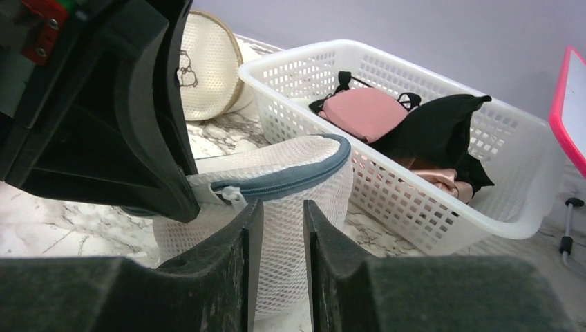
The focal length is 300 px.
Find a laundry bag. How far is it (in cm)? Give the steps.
Position in the image: (216, 95)
Endpoints: (209, 118), (225, 24)
Span in the image = sqrt((225 - 209)**2 + (118 - 24)**2) = 95 px
Actual span ~ 13.5 cm
Depth = focal length * actual span / span in the image = 300 * 13.5 / 95 = 42.6 cm
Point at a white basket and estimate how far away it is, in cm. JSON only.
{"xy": [440, 224], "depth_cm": 27.4}
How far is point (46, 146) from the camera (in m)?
0.105
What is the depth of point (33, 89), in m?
0.080
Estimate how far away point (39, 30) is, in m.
0.070
